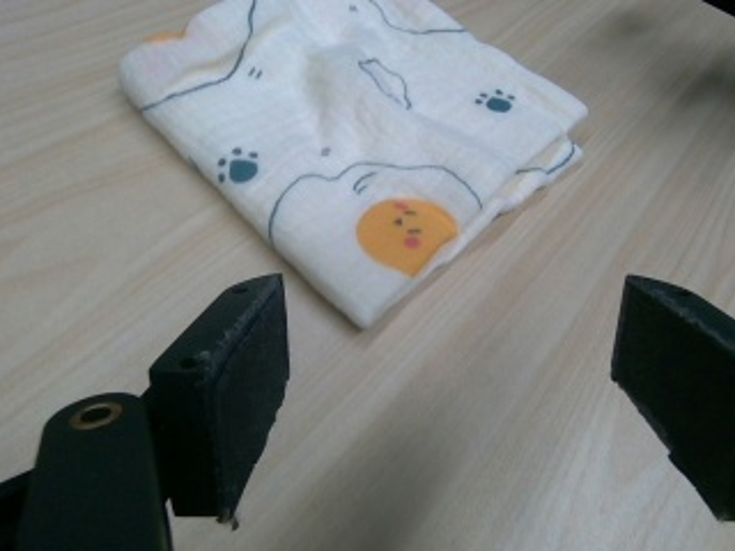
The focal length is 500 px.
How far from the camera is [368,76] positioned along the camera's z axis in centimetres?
20.5

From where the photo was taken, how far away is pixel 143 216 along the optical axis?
180 millimetres

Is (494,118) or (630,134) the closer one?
(494,118)

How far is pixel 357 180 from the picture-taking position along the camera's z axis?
0.187 m

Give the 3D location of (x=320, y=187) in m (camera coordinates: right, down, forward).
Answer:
(-0.016, -0.032, 0.182)

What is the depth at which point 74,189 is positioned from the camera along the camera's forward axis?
182 millimetres

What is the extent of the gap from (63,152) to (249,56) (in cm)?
8.0

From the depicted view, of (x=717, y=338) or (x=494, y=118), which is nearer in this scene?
(x=717, y=338)

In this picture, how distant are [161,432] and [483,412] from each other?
106 mm

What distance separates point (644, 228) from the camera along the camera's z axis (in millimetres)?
204

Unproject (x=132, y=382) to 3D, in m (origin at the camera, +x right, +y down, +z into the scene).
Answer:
(-0.066, 0.030, 0.146)

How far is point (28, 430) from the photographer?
0.451 feet

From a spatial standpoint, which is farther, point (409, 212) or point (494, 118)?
point (494, 118)

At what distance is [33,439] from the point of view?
5.35 inches

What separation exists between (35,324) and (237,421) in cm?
11.1

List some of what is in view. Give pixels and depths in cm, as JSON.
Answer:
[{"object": "cloth", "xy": [352, 143], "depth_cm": 19.6}]

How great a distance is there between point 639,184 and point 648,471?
0.434 ft

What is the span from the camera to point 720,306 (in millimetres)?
187
